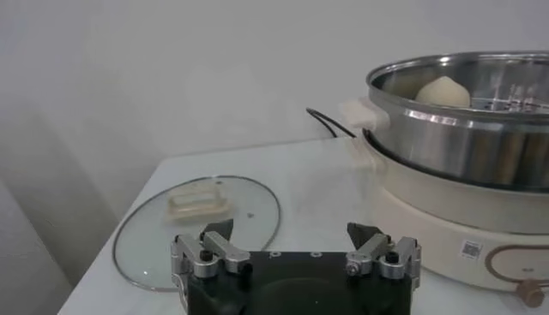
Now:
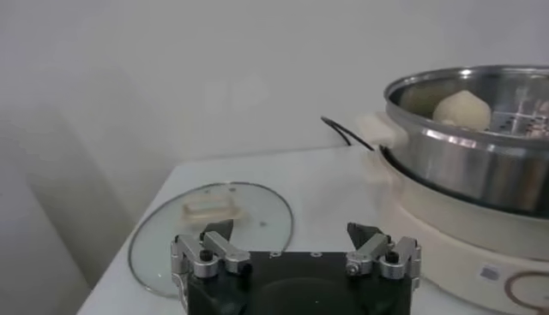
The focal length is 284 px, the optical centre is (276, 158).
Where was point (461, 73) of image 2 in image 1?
[440, 60]
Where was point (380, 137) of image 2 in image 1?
[362, 120]
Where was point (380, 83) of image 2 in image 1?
[363, 74]
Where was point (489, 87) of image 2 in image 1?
[467, 73]
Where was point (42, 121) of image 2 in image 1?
[17, 119]
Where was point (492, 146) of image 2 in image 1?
[471, 123]
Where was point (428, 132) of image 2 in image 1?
[410, 113]
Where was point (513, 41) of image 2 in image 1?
[489, 31]
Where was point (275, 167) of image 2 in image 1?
[262, 160]
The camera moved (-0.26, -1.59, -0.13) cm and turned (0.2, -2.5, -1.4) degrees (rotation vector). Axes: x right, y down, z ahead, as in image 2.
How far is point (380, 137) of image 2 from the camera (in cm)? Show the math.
Match in image 1: (362, 120)
Lens distortion: small
Corrected for the turn = (362, 120) rotated by (-0.2, 2.5, 1.4) degrees = (377, 123)
Parallax in y = 123 - 137 = -14 px
Pixels from centre = 123 - 158 = -35 px
Depth = (focal length * move down - pixels from centre * move ahead) / parallax = (284 * (-1.59) - (-35) * (-0.13)) / (-14) = (-451.56 - 4.55) / (-14) = -456.11 / (-14) = 32.6 cm
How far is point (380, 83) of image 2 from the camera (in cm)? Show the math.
Match in image 1: (363, 74)
Lens distortion: small
Corrected for the turn = (363, 74) rotated by (-0.2, 2.5, 1.4) degrees = (379, 76)
Parallax in y = 76 - 83 = -7 px, too small to triangulate
Depth by eye ~ 65.6 cm
